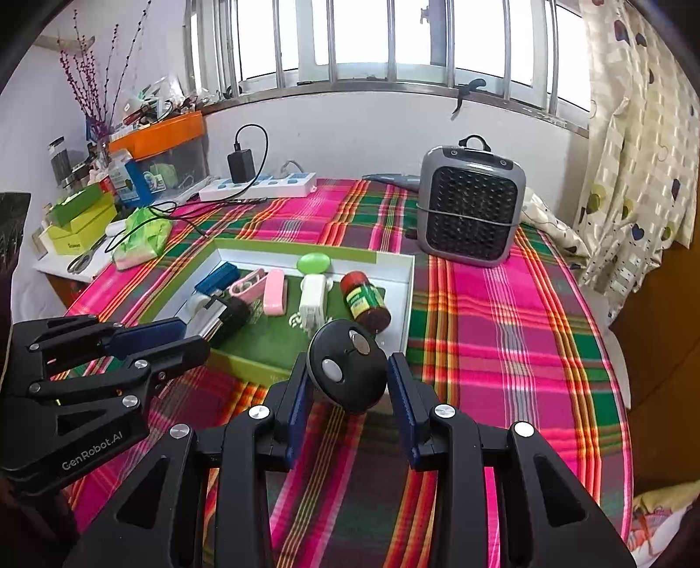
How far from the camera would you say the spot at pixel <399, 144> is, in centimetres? 57.0 centimetres
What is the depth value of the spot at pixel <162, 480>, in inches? 1.8 inches
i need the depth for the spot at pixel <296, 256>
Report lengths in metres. 0.286 metres
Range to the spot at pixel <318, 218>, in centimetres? 39.9 centimetres
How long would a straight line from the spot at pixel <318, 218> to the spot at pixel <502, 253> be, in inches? 10.5 inches
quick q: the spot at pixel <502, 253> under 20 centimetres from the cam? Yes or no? no
